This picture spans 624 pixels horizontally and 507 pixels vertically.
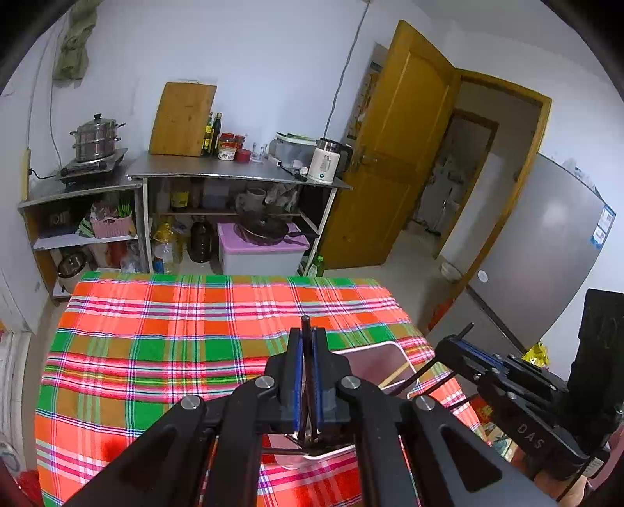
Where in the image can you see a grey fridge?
(545, 250)

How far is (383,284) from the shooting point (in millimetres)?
1989

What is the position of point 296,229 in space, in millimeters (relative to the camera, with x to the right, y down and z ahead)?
(-82, -272, 1514)

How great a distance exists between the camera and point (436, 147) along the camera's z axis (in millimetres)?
1565

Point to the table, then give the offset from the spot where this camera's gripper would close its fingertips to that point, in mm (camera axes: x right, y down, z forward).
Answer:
(175,343), offset (-207, 74, 189)

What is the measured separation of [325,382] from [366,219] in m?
1.746

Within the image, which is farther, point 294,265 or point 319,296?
point 294,265

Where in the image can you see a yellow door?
(394, 156)

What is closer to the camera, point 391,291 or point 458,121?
point 391,291

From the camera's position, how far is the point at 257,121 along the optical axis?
1.242m

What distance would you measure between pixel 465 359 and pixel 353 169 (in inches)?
56.72

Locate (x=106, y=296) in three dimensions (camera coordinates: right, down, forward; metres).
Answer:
(-0.387, 0.046, 0.333)

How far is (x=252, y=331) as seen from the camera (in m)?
0.395

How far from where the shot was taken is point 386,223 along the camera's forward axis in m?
1.880

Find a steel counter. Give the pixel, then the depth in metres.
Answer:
[234,171], 1.042 metres

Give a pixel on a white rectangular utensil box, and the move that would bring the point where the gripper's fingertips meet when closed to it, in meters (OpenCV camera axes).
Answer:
(384, 353), offset (0.092, 0.064, 0.142)

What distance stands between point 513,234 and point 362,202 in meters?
1.031

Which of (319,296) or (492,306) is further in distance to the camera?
(492,306)

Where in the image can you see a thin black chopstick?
[305, 325]

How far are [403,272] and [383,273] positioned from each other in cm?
30.2

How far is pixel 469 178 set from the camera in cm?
290.3

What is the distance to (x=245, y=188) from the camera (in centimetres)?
143.1

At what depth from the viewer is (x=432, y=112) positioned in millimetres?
1306
